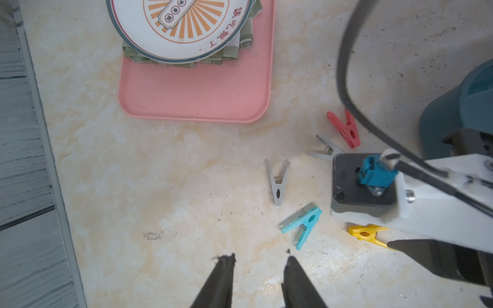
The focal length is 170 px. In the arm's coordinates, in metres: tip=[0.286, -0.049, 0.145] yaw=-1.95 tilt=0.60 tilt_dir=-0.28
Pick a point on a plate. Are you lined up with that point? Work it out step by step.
Plate: at (177, 31)
Going straight down, the gripper lands at: (259, 216)
Gap right in the picture ~ -0.111 m
Gap up in the picture ~ 0.241 m
Picture right, in the arm's axes = (cos(yaw), sin(yaw)) = (cos(-1.95), sin(-1.95)) = (-0.370, -0.929)
Picture up, in the arm's axes = (-sin(yaw), cos(yaw)) = (0.929, -0.370)
Move = gap right * picture right + gap up * picture up = -0.111 * (-0.370, -0.929) + 0.241 * (0.929, -0.370) = (0.265, 0.014) m
Goal = tip + move = (0.286, -0.049) + (0.265, 0.014) = (0.551, -0.035) m
Length of the move = sqrt(0.265**2 + 0.014**2) = 0.265 m
Lined up (within 0.02 m)? 0.265 >= 0.02, so no
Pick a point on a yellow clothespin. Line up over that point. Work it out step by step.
Yellow clothespin: at (362, 232)
Going straight down, the gripper lands at: (259, 216)
Gap right in the picture ~ 0.127 m
Gap up in the picture ~ -0.017 m
Picture right, in the arm's axes = (cos(yaw), sin(yaw)) = (cos(-1.95), sin(-1.95)) = (-0.370, -0.929)
Picture up, in the arm's axes = (-sin(yaw), cos(yaw)) = (0.929, -0.370)
Move = gap right * picture right + gap up * picture up = 0.127 * (-0.370, -0.929) + (-0.017) * (0.929, -0.370) = (-0.063, -0.112) m
Goal = tip + move = (0.286, -0.049) + (-0.063, -0.112) = (0.223, -0.161) m
Length of the move = sqrt((-0.063)**2 + (-0.112)**2) = 0.129 m
Lined up already (within 0.02 m)? 0.129 >= 0.02, so no
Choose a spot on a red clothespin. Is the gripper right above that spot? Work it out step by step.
Red clothespin: at (346, 128)
Going straight down, the gripper lands at: (259, 216)
Gap right in the picture ~ 0.115 m
Gap up in the picture ~ 0.104 m
Picture right, in the arm's axes = (cos(yaw), sin(yaw)) = (cos(-1.95), sin(-1.95)) = (-0.370, -0.929)
Picture up, in the arm's axes = (-sin(yaw), cos(yaw)) = (0.929, -0.370)
Move = gap right * picture right + gap up * picture up = 0.115 * (-0.370, -0.929) + 0.104 * (0.929, -0.370) = (0.054, -0.145) m
Goal = tip + move = (0.286, -0.049) + (0.054, -0.145) = (0.340, -0.194) m
Length of the move = sqrt(0.054**2 + (-0.145)**2) = 0.155 m
Lined up (within 0.02 m)? 0.155 >= 0.02, so no
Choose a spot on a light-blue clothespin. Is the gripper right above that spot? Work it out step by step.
Light-blue clothespin: at (309, 218)
Going straight down, the gripper lands at: (259, 216)
Gap right in the picture ~ 0.062 m
Gap up in the picture ~ -0.001 m
Picture right, in the arm's axes = (cos(yaw), sin(yaw)) = (cos(-1.95), sin(-1.95)) = (-0.370, -0.929)
Picture up, in the arm's axes = (-sin(yaw), cos(yaw)) = (0.929, -0.370)
Move = gap right * picture right + gap up * picture up = 0.062 * (-0.370, -0.929) + (-0.001) * (0.929, -0.370) = (-0.024, -0.057) m
Goal = tip + move = (0.286, -0.049) + (-0.024, -0.057) = (0.262, -0.106) m
Length of the move = sqrt((-0.024)**2 + (-0.057)**2) = 0.062 m
Lined up (within 0.02 m)? 0.062 >= 0.02, so no
